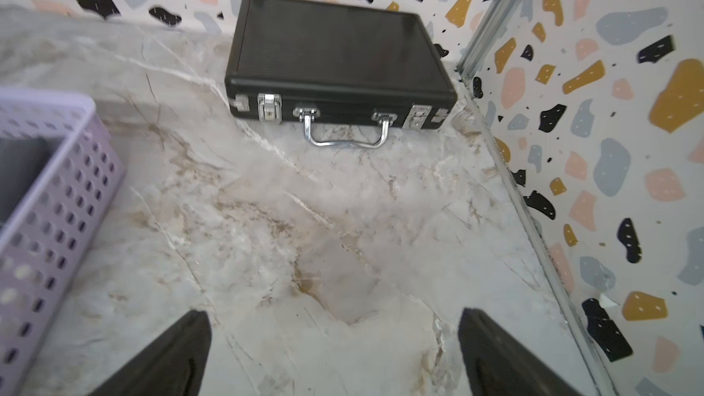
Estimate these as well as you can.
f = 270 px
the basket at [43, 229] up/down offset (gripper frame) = 1.3 inches down
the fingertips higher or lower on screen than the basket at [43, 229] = lower
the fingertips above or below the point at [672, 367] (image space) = above
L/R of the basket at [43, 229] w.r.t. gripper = left
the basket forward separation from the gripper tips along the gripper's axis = 3.5 inches
